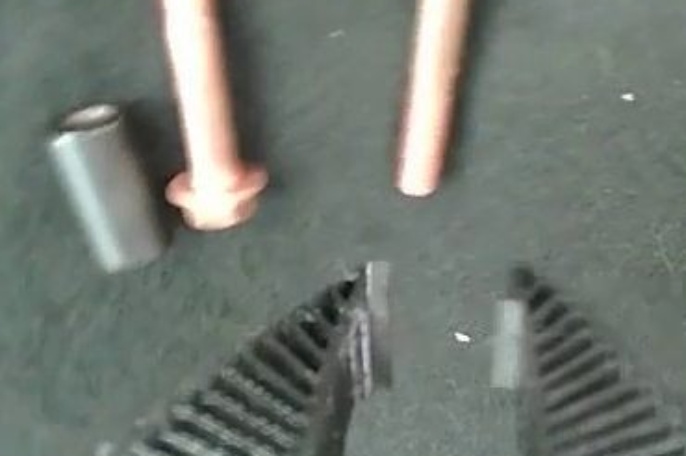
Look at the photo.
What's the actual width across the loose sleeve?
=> Around 0.7 in
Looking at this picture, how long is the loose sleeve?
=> Around 1.5 in
